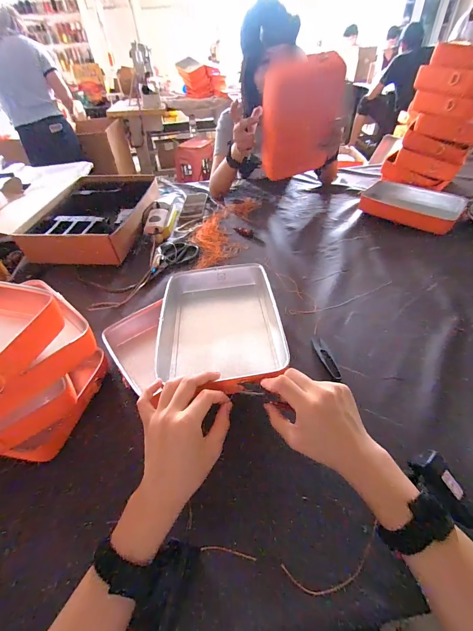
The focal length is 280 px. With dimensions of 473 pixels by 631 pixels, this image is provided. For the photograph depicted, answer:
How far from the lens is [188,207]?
170.3 cm

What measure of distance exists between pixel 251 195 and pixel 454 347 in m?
0.770

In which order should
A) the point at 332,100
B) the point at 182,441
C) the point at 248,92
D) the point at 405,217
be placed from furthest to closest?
the point at 248,92 → the point at 405,217 → the point at 332,100 → the point at 182,441

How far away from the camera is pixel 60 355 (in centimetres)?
35.8

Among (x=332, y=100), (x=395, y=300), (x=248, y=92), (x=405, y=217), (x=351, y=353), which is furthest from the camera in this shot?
(x=248, y=92)

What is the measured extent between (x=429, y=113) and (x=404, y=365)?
76.8cm

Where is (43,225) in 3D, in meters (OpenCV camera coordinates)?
(-0.504, -0.235, 0.739)

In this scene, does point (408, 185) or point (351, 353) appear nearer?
point (351, 353)

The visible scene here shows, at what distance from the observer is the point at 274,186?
1066 millimetres

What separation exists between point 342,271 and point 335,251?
0.091 m

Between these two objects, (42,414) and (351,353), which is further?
(351,353)

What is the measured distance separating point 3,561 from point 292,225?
0.882 metres

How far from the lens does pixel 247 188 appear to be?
1046mm

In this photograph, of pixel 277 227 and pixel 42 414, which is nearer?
pixel 42 414

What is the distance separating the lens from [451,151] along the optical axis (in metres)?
0.801

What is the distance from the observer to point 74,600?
25.7 cm

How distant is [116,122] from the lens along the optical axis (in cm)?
217.3

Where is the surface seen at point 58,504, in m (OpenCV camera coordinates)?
(-0.258, 0.274, 0.412)

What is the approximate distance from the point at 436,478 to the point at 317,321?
1.012ft

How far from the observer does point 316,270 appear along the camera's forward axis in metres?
0.675

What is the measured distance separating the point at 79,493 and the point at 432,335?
649 millimetres

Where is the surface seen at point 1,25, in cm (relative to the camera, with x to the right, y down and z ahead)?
(-130.3, -161.0, 157.6)

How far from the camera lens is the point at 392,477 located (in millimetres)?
294
